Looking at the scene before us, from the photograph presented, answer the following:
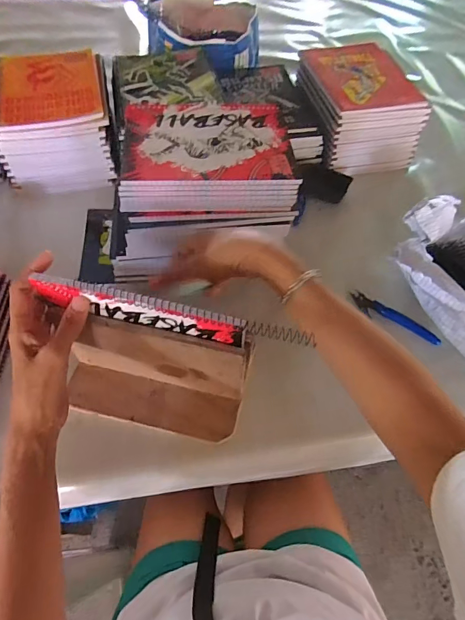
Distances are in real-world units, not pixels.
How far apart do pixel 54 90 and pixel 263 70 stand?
0.36 meters

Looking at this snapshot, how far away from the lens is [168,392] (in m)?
0.46

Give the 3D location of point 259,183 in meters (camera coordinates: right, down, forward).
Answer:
(0.030, -0.140, 0.438)

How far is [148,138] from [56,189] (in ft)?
0.76

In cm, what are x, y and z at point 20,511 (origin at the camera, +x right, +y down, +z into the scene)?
(-16.7, 15.9, 31.1)

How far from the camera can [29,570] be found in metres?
0.30

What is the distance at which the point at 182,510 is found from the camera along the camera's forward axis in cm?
58.0

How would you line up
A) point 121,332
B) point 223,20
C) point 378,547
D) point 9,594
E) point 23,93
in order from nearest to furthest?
1. point 9,594
2. point 121,332
3. point 23,93
4. point 223,20
5. point 378,547

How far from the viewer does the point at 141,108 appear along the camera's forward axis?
489 millimetres

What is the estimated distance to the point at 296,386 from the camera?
0.44 metres

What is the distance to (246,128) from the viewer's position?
483 mm

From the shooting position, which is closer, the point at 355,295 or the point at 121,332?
the point at 121,332

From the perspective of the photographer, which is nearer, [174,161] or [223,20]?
[174,161]

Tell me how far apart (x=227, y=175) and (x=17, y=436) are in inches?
12.72

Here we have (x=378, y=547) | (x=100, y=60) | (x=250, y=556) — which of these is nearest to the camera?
(x=250, y=556)

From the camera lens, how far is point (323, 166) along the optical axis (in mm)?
660

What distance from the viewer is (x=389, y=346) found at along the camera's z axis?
317 mm

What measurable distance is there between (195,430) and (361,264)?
33.1 centimetres

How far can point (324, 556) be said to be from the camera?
501mm

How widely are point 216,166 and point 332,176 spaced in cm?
28.9

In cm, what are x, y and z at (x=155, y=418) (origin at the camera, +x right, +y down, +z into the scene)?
(-8.4, 11.9, 43.2)

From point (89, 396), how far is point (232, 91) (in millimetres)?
530

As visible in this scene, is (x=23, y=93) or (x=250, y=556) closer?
(x=250, y=556)
